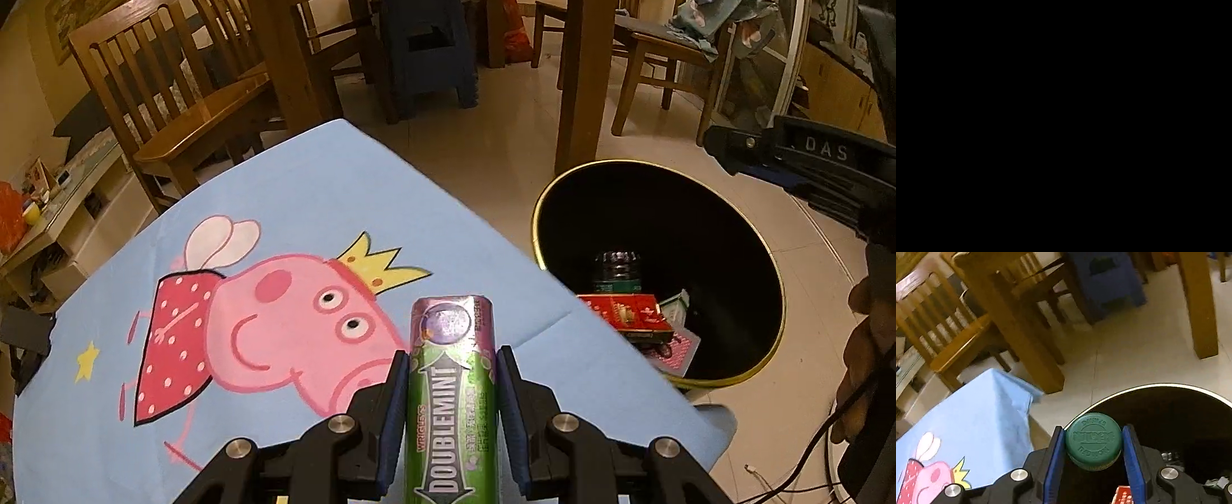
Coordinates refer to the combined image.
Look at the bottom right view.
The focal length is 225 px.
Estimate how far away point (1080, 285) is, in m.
1.304
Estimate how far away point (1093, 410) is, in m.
0.283
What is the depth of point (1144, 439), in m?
0.307
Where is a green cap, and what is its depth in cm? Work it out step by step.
Pixel: (1094, 443)
Edges: (1065, 441), (1123, 441)
Span in pixels = 1123 − 1065 = 58 px
True span ≈ 2.9 cm
Depth = focal length × true span ÷ span in pixels = 225 × 2.9 ÷ 58 = 11.2 cm
